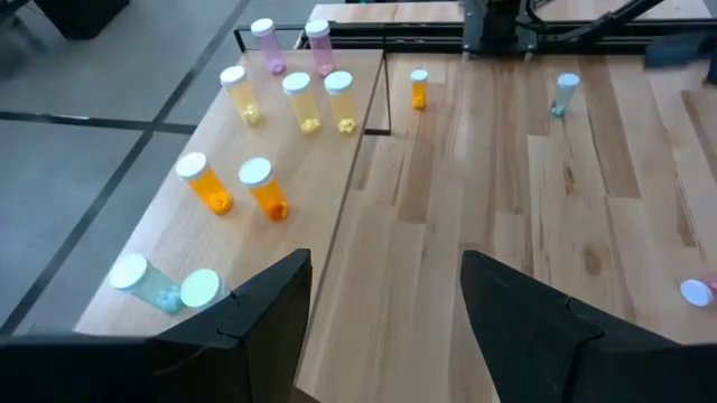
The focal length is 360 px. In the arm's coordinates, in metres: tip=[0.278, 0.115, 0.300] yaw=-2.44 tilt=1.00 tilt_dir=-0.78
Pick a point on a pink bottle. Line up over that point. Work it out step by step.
Pink bottle: pixel (317, 27)
Going straight down, the gripper lands: below the image
Offset right in the image: about -0.072 m
Offset up in the image: about 0.342 m
Image right, in the arm's axes = (cos(yaw), sin(yaw)) = (cos(-2.44), sin(-2.44)) = (-0.764, -0.645)
Image up, in the arm's axes = (-sin(yaw), cos(yaw)) = (0.645, -0.764)
Move = offset right * image right + offset up * image up = -0.072 * (-0.764, -0.645) + 0.342 * (0.645, -0.764) = (0.276, -0.215) m
Target = tip + move = (0.278, 0.115) + (0.276, -0.215) = (0.554, -0.100) m
Distance to move = sqrt(0.276^2 + (-0.215)^2) = 0.350 m
Lined up already (within 0.02 m)? 0.350 >= 0.02, so no
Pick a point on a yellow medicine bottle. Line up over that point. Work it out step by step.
Yellow medicine bottle: pixel (193, 168)
Going straight down, the gripper lands: below the image
Offset right in the image: about -0.165 m
Offset up in the image: about 0.151 m
Image right, in the arm's axes = (cos(yaw), sin(yaw)) = (cos(-2.44), sin(-2.44)) = (-0.764, -0.645)
Image up, in the arm's axes = (-sin(yaw), cos(yaw)) = (0.645, -0.764)
Move = offset right * image right + offset up * image up = -0.165 * (-0.764, -0.645) + 0.151 * (0.645, -0.764) = (0.223, -0.009) m
Target = tip + move = (0.278, 0.115) + (0.223, -0.009) = (0.501, 0.106) m
Distance to move = sqrt(0.223^2 + (-0.009)^2) = 0.223 m
Lined up already (within 0.02 m)? 0.223 >= 0.02, so no
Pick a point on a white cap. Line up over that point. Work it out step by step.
White cap: pixel (696, 291)
Going straight down, the gripper lands: below the image
Offset right in the image: about 0.300 m
Offset up in the image: about 0.101 m
Image right, in the arm's axes = (cos(yaw), sin(yaw)) = (cos(-2.44), sin(-2.44)) = (-0.764, -0.645)
Image up, in the arm's axes = (-sin(yaw), cos(yaw)) = (0.645, -0.764)
Move = offset right * image right + offset up * image up = 0.300 * (-0.764, -0.645) + 0.101 * (0.645, -0.764) = (-0.164, -0.271) m
Target = tip + move = (0.278, 0.115) + (-0.164, -0.271) = (0.114, -0.156) m
Distance to move = sqrt((-0.164)^2 + (-0.271)^2) = 0.317 m
Lined up already (within 0.02 m)? 0.317 >= 0.02, so no
